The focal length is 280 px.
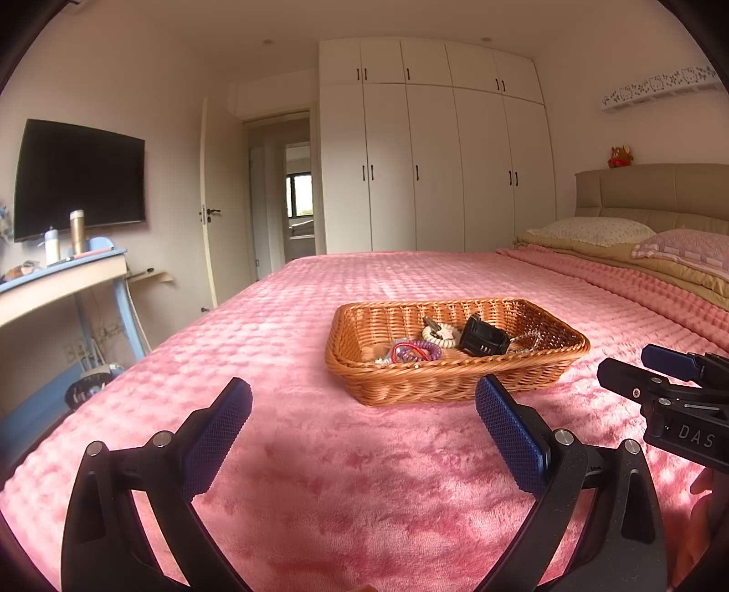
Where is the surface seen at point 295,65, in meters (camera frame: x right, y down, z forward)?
(-0.677, -2.341, 1.992)

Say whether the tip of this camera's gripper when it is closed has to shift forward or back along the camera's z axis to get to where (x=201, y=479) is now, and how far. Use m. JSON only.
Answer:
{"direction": "back", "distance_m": 0.069}

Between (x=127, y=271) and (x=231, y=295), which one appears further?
(x=231, y=295)

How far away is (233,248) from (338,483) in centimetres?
268.1

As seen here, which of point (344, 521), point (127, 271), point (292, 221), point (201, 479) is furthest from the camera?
point (292, 221)

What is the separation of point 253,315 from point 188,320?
167.3 cm

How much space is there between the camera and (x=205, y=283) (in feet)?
6.678

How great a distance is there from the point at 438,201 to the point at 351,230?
731mm

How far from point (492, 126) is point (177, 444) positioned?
8.619ft

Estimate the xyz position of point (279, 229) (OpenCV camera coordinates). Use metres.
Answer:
(-1.215, -1.024, 3.801)

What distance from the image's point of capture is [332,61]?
1.722m

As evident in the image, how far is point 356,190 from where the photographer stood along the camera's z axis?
205.0 centimetres

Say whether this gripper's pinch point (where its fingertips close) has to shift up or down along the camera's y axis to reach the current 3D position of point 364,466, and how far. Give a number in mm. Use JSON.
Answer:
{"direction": "down", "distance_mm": 92}

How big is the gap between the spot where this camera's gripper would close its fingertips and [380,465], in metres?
0.111

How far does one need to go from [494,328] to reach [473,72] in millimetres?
2592

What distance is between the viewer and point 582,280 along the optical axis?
753mm

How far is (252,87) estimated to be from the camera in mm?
2134

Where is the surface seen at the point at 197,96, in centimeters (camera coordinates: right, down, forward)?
(-139.5, -171.5, 156.3)

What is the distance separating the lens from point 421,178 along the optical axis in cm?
202.0

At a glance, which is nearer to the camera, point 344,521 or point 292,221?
point 344,521

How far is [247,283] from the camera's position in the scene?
2.827 m

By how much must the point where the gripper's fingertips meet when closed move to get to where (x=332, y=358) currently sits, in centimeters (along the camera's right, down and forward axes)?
(-2.8, 1.6, 11.5)

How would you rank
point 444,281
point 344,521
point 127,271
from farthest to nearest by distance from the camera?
point 127,271
point 444,281
point 344,521

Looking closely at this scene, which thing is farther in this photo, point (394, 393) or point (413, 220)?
point (413, 220)

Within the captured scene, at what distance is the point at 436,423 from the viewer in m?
0.236

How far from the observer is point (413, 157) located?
1.973 metres

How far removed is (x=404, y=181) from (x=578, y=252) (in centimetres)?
141.9
